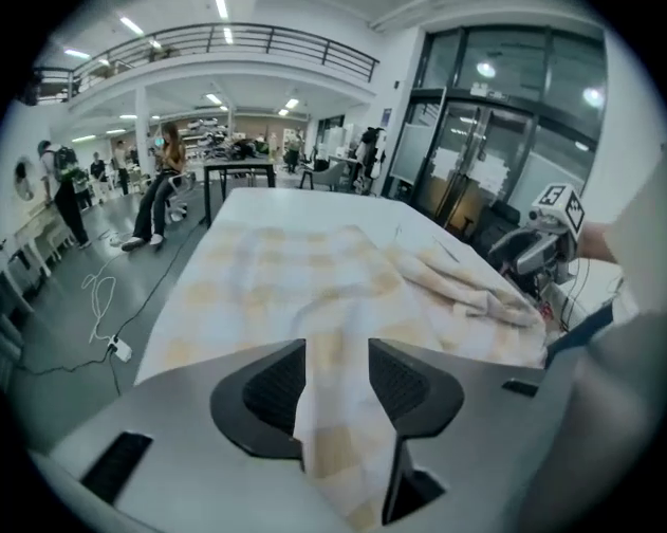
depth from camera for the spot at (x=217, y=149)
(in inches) 42.1 in
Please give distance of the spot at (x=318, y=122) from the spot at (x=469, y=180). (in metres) 6.066 m
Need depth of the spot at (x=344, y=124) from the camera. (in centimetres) 400.3 cm
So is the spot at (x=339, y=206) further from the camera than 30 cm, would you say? Yes
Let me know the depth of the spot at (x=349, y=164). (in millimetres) 3051 mm
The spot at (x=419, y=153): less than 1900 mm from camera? No
